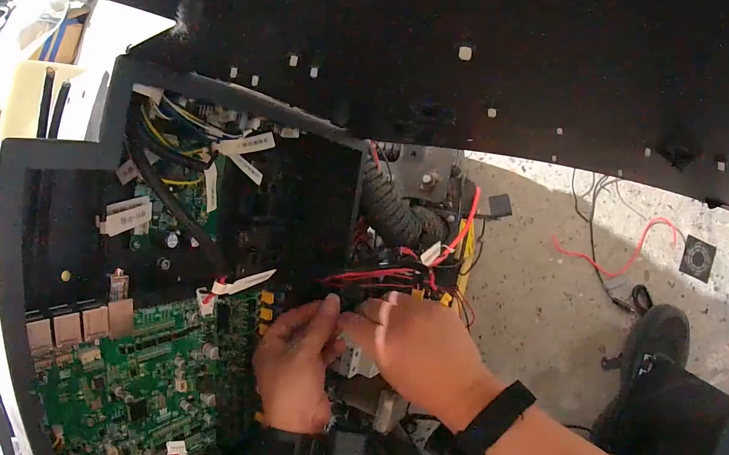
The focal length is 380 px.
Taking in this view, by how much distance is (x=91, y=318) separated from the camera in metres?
0.15

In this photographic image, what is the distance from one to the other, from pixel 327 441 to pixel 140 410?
14.0cm

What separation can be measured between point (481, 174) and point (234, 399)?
492 millimetres

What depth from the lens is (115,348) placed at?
17.4 cm

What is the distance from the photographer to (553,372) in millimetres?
524

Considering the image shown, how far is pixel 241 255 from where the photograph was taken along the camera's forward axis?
0.31m

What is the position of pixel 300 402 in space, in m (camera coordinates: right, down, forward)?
(-0.050, 0.134, 0.265)

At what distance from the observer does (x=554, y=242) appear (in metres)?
0.54

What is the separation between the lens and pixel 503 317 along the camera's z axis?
576mm

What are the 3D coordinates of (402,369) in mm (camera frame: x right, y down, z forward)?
(27, 98, 248)

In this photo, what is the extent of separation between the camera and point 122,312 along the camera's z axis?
0.545 feet

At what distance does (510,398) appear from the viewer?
0.742ft

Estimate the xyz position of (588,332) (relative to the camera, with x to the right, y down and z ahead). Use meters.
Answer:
(0.357, 0.148, 0.500)

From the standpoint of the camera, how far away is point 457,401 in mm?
249
